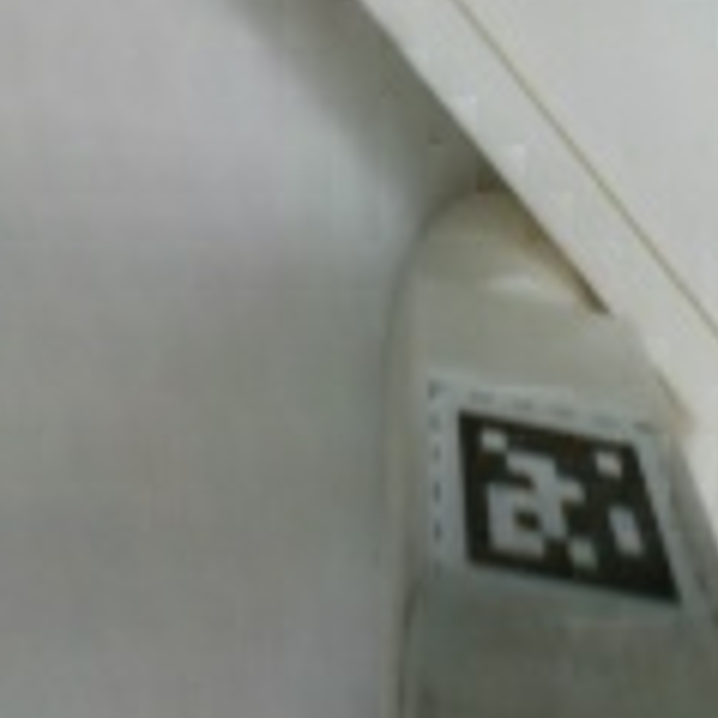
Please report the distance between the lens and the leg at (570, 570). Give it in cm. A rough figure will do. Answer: about 9 cm
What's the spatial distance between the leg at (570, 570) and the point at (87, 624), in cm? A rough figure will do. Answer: about 10 cm
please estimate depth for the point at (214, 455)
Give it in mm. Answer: about 160 mm
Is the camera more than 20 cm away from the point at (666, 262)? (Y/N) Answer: N
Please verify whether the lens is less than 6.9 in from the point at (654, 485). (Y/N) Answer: Y
